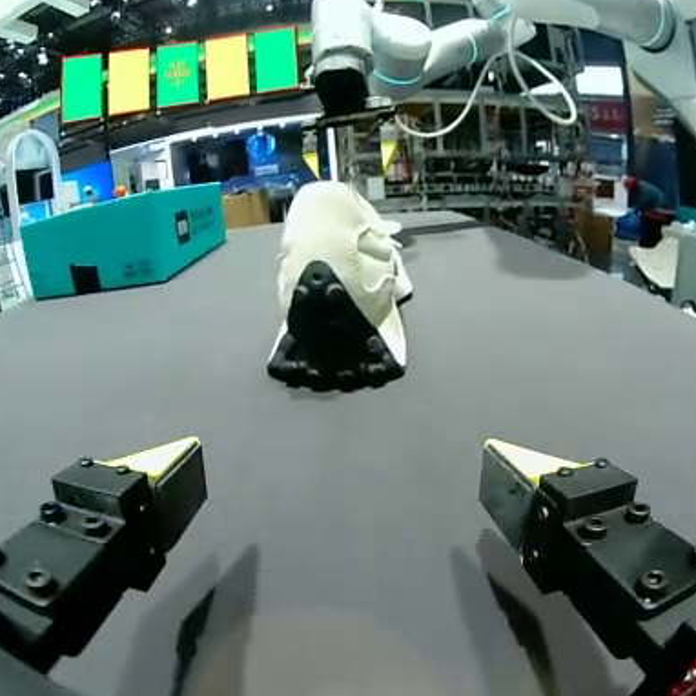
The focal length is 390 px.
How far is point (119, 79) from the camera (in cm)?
419.4
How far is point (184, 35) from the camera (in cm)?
435.3
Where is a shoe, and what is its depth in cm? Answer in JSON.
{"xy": [339, 281], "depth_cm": 21.1}
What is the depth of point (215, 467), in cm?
16.8
